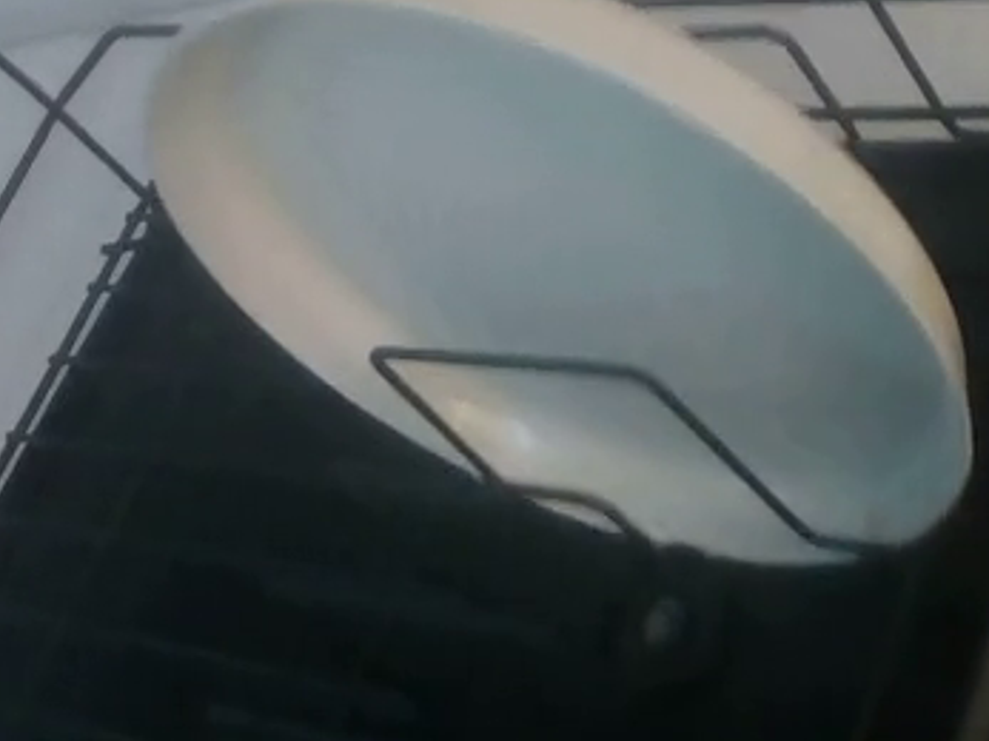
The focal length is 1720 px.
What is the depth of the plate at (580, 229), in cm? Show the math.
Physical size ≈ 17.6 cm
Edges: (154, 80), (966, 405)
Size in the image = √((966 - 154)² + (405 - 80)²) = 875 px
Depth = focal length · physical size / size in the image = 1720 · 17.6 / 875 = 34.6 cm
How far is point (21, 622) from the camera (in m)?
0.566
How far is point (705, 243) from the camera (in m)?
0.352
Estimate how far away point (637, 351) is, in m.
0.396
